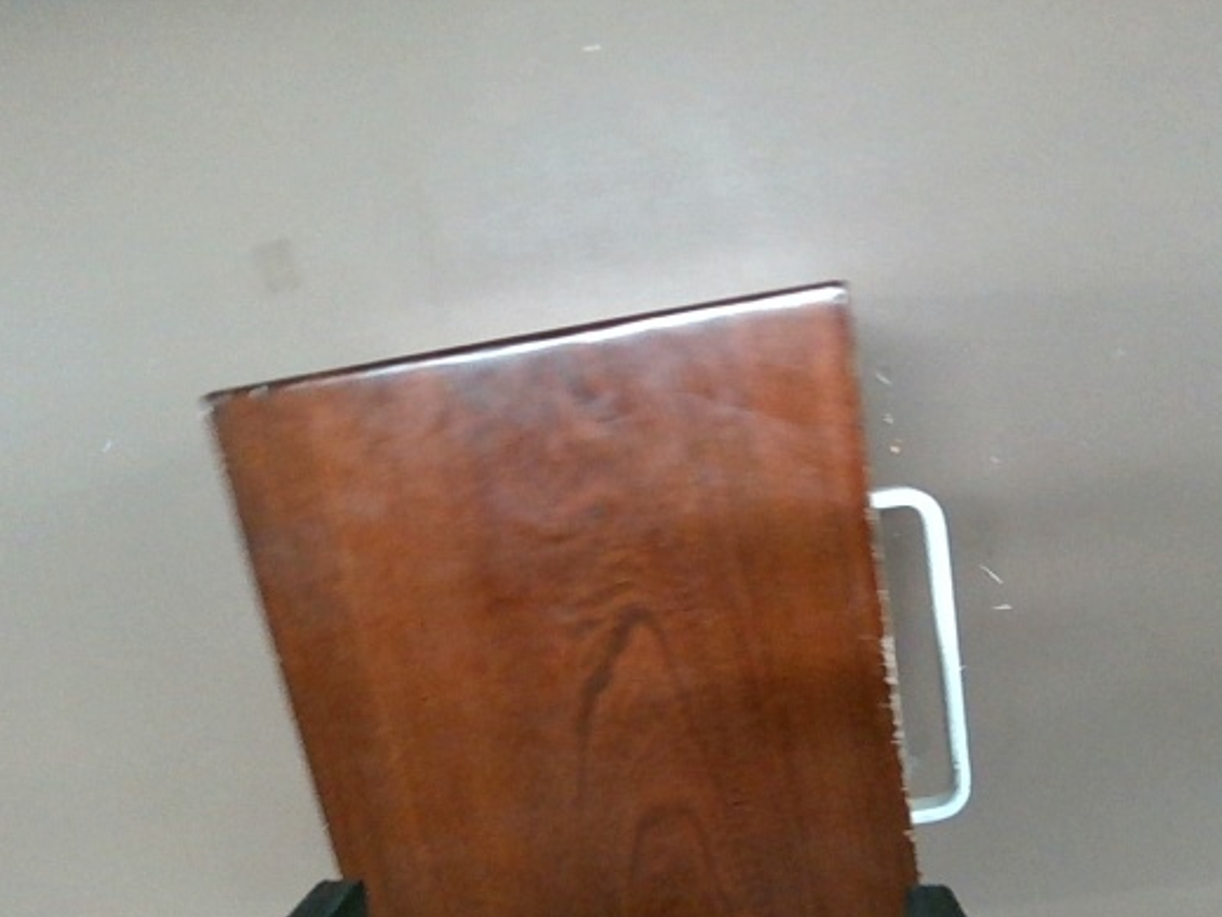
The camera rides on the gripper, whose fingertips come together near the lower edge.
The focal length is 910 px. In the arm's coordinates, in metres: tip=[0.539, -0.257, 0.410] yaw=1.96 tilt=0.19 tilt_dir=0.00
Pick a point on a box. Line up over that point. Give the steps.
Box: pixel (574, 718)
Where the gripper would land: (707, 580)
Offset right in the picture ≈ -0.057 m
Offset up in the picture ≈ -0.060 m
Picture right, in the arm's axes = (cos(yaw), sin(yaw)) = (cos(1.96), sin(1.96)) = (-0.379, 0.925)
Picture up, in the arm's axes = (-sin(yaw), cos(yaw)) = (-0.925, -0.379)
Move = offset right × picture right + offset up × picture up = -0.057 × (-0.379, 0.925) + (-0.060) × (-0.925, -0.379) = (0.077, -0.030) m
Goal = tip + move = (0.539, -0.257) + (0.077, -0.030) = (0.616, -0.287) m
Distance to move = √(0.077² + (-0.030)²) = 0.083 m
Lined up to begin with (within 0.02 m)? 0.083 ≥ 0.02, so no
